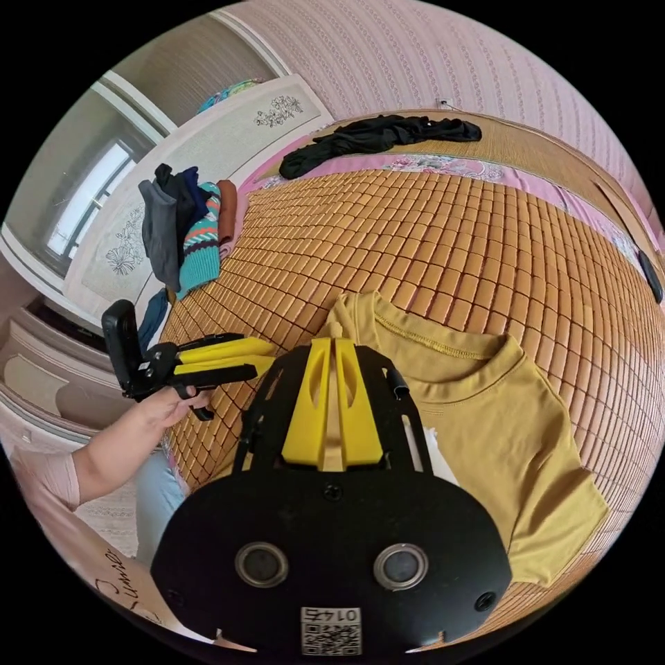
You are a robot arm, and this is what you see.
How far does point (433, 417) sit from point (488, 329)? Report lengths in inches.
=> Approximately 4.5 inches.
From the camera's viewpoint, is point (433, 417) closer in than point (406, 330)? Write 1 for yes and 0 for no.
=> 1
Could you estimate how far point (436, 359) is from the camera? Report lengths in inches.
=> Approximately 7.5 inches.
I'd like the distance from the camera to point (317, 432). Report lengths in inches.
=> Approximately 2.6 inches.
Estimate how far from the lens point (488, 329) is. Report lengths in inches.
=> Approximately 6.9 inches.
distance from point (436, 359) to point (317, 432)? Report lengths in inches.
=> Approximately 6.8 inches.
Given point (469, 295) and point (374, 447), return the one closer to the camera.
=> Point (374, 447).
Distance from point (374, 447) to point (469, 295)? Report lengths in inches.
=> Approximately 8.6 inches.
